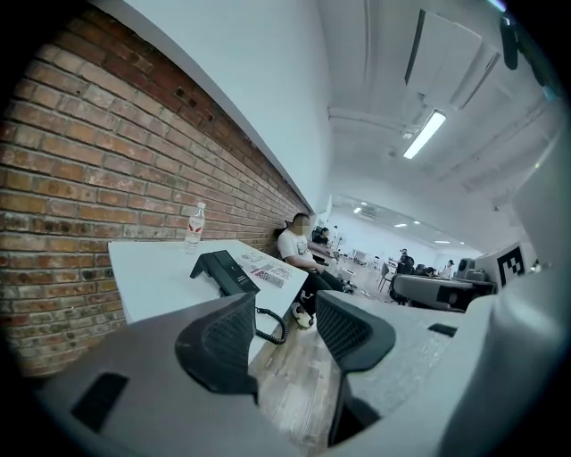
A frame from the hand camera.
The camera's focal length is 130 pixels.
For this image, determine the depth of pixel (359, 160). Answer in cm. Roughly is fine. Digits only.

290

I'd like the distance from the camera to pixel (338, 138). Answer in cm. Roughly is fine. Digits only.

248

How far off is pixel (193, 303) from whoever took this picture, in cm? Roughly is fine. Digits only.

28

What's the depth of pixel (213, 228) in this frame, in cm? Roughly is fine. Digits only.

78

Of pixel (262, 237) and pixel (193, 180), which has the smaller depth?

pixel (193, 180)

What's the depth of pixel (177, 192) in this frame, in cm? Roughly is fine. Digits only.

51

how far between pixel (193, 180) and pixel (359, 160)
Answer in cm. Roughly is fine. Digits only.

355

